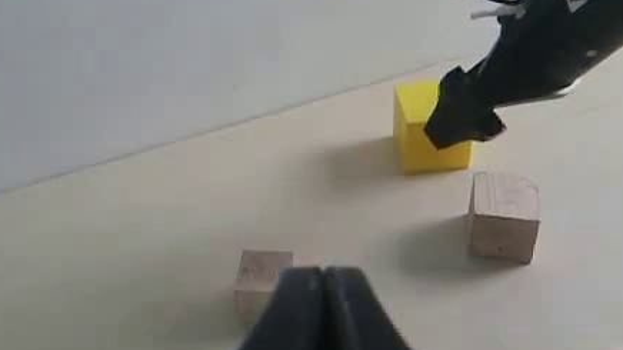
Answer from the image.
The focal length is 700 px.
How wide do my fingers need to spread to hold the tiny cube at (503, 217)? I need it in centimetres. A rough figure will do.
The tiny cube at (503, 217) is roughly 5 centimetres across.
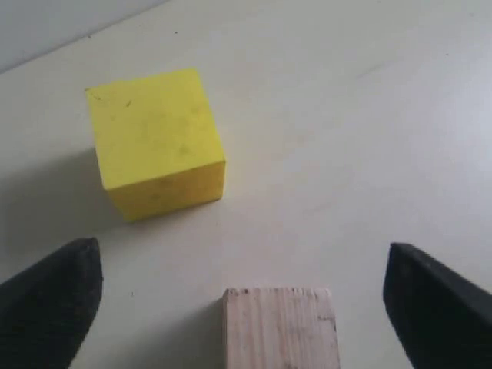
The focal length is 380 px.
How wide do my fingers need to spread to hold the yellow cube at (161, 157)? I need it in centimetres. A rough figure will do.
The yellow cube at (161, 157) is roughly 6 centimetres across.
